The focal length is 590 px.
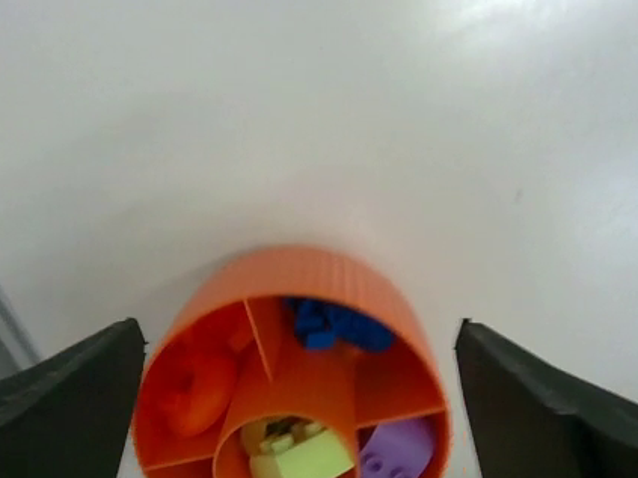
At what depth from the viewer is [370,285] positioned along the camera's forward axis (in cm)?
28.3

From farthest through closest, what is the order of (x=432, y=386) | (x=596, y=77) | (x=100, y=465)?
(x=596, y=77)
(x=432, y=386)
(x=100, y=465)

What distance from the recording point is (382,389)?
281mm

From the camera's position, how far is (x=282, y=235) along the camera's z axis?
0.335 meters

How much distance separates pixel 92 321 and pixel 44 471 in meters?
0.271

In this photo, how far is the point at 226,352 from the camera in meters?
0.305

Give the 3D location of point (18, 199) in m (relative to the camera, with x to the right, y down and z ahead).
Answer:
(-0.169, -0.022, 0.334)

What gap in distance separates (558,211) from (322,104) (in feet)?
0.468

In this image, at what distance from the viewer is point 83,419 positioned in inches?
4.44

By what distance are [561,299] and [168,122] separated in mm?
243

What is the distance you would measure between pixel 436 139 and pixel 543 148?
58mm

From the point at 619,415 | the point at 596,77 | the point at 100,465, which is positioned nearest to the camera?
the point at 619,415

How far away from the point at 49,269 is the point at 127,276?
0.152 feet

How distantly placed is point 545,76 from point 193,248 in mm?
211

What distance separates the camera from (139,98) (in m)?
0.317

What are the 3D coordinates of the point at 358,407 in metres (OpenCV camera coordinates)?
(0.018, 0.079, 0.272)

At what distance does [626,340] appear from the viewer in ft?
1.132

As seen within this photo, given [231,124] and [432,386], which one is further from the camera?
[231,124]

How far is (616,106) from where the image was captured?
0.309 meters

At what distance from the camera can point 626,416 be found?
0.083 m

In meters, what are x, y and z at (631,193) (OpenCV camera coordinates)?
(0.171, -0.025, 0.322)

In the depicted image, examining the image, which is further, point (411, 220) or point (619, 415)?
point (411, 220)

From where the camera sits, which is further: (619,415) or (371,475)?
(371,475)
